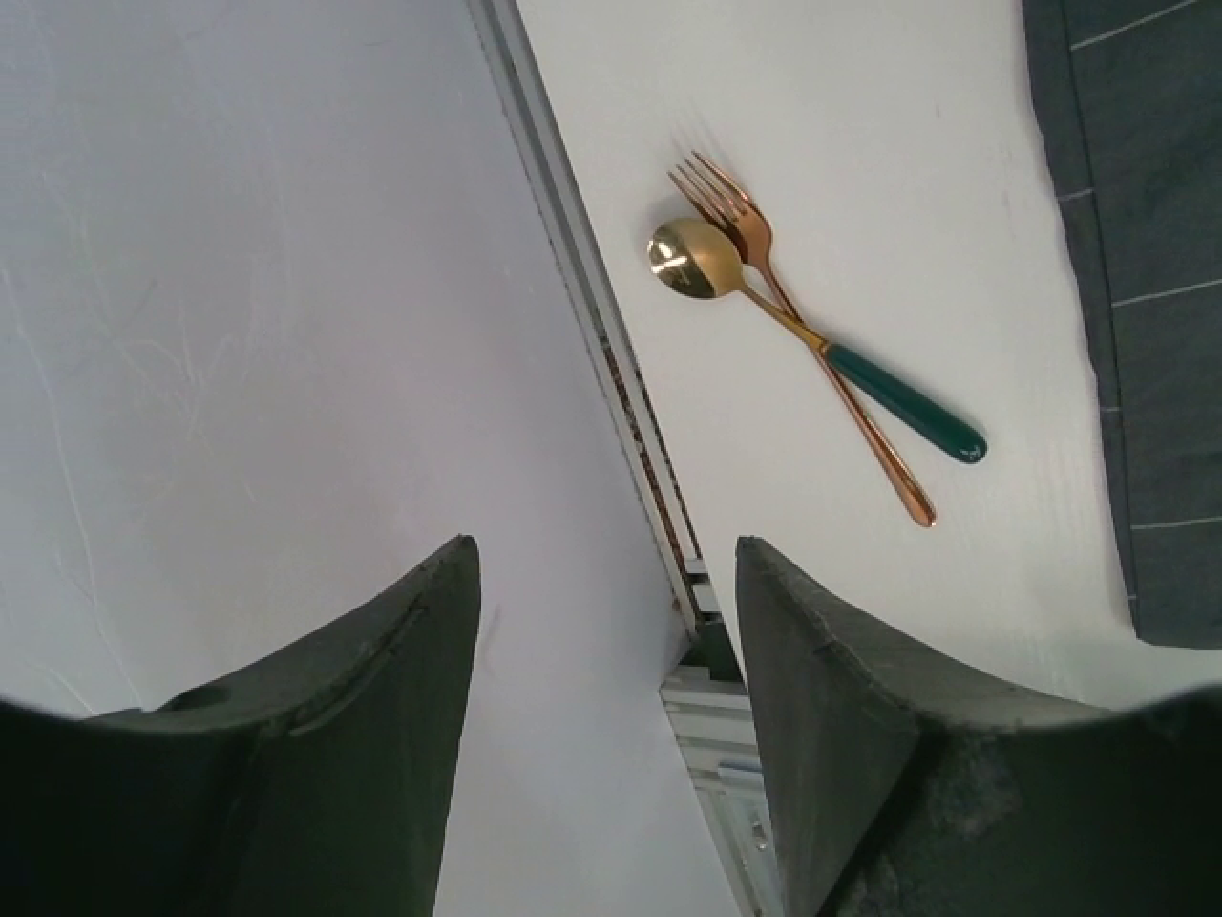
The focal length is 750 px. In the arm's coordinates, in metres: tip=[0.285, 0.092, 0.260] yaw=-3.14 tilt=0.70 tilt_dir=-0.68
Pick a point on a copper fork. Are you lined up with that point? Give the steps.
Copper fork: at (718, 199)
Spot straight below the gripper: (907, 297)
Offset right in the image ≈ -0.093 m
Offset up in the image ≈ 0.037 m
Image right, in the arm's axes = (cos(yaw), sin(yaw)) = (cos(-3.14), sin(-3.14)) = (-1.000, -0.002)
Image up, in the arm's axes = (-sin(yaw), cos(yaw)) = (0.002, -1.000)
Move = offset right × image right + offset up × image up = -0.093 × (-1.000, -0.002) + 0.037 × (0.002, -1.000) = (0.093, -0.037) m
New position = tip + move = (0.285, 0.092) + (0.093, -0.037) = (0.378, 0.055) m
Length of the move = √(0.093² + (-0.037)²) = 0.100 m
Lined up (within 0.02 m)? 0.100 ≥ 0.02, so no
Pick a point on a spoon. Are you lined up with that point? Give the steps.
Spoon: at (694, 256)
Spot straight below the gripper: (907, 297)
Offset right in the image ≈ -0.096 m
Offset up in the image ≈ 0.012 m
Image right, in the arm's axes = (cos(yaw), sin(yaw)) = (cos(-3.14), sin(-3.14)) = (-1.000, -0.002)
Image up, in the arm's axes = (-sin(yaw), cos(yaw)) = (0.002, -1.000)
Move = offset right × image right + offset up × image up = -0.096 × (-1.000, -0.002) + 0.012 × (0.002, -1.000) = (0.096, -0.012) m
New position = tip + move = (0.285, 0.092) + (0.096, -0.012) = (0.381, 0.080) m
Length of the move = √(0.096² + (-0.012)²) = 0.097 m
Lined up (within 0.02 m)? 0.097 ≥ 0.02, so no
